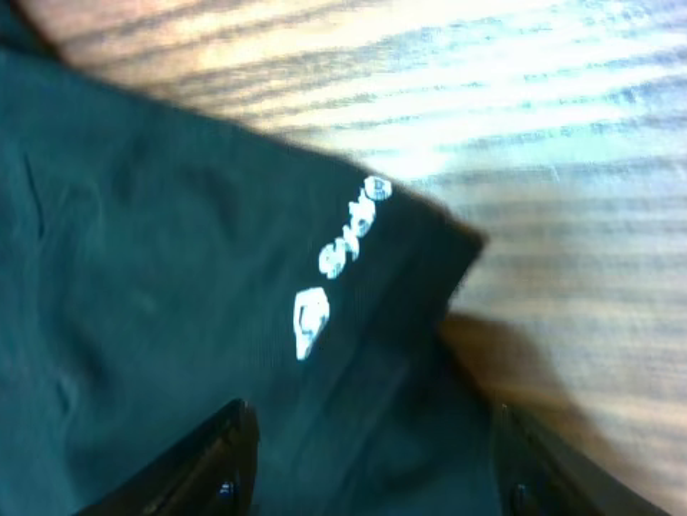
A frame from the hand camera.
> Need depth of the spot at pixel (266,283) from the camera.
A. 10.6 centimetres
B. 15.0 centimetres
B
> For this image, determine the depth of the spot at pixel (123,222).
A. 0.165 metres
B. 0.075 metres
A
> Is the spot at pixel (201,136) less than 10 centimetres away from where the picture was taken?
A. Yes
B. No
B
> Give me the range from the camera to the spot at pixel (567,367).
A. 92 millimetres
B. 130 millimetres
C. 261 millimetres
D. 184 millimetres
B
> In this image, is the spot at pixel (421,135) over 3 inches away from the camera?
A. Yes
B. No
A
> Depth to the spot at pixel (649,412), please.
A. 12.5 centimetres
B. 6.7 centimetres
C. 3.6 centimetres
A
